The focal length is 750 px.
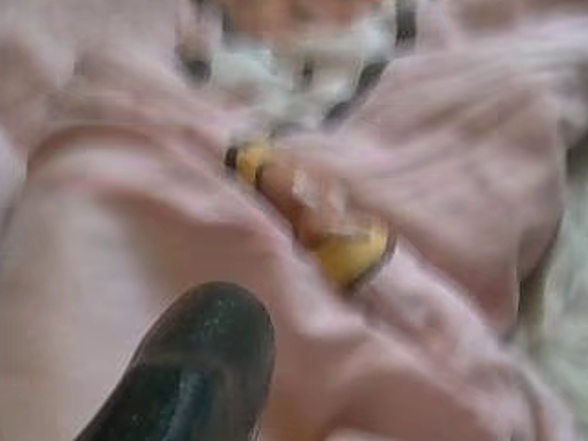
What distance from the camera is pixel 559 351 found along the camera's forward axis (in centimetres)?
30.5

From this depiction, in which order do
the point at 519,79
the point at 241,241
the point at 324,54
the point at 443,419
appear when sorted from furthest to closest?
the point at 324,54 → the point at 519,79 → the point at 241,241 → the point at 443,419

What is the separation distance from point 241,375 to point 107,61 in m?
0.27

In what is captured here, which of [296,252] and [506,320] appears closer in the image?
[296,252]

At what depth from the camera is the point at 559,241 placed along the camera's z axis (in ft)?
1.10

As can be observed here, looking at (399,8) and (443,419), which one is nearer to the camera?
(443,419)

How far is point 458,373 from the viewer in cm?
24.4

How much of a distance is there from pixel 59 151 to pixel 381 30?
185 millimetres

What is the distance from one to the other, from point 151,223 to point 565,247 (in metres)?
0.19

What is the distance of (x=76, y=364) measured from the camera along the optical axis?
222 millimetres

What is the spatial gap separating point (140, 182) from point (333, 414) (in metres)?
0.10

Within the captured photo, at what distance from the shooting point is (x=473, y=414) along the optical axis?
0.762 feet

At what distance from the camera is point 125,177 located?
0.27 m

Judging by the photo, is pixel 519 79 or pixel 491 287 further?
pixel 519 79

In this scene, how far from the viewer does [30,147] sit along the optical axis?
13.45 inches

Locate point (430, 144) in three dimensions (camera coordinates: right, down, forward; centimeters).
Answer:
(6.0, -3.3, 32.7)

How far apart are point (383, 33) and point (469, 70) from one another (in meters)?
0.07

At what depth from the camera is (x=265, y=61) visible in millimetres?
395

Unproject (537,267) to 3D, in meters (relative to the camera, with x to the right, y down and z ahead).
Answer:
(0.109, 0.021, 0.324)

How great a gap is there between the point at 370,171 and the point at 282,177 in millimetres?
49

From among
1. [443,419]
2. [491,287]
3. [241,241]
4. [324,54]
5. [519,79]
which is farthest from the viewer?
[324,54]

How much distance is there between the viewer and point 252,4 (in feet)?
1.43

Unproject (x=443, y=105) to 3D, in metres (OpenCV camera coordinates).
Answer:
(0.068, -0.051, 0.337)
